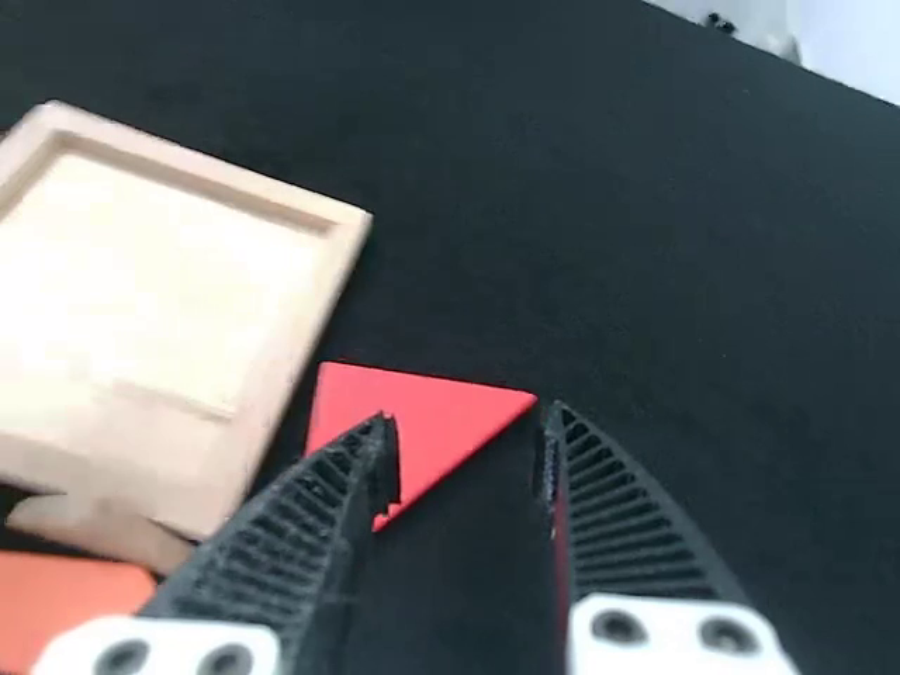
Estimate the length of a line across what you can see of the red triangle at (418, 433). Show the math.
True span ≈ 4.0 cm
Edge pixels: (407, 508), (427, 376)
Apparent span = √((427 - 407)² + (508 - 376)²) = 134 px
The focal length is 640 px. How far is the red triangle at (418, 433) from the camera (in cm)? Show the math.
Depth = focal length × true span / apparent span = 640 × 4.0 / 134 = 19.1 cm
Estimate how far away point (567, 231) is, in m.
0.253
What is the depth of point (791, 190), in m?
0.298
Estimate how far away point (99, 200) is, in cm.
21.0
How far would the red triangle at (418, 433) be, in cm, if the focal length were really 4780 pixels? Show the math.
Depth = focal length × true span / apparent span = 4780 × 4.0 / 134 = 142.7 cm
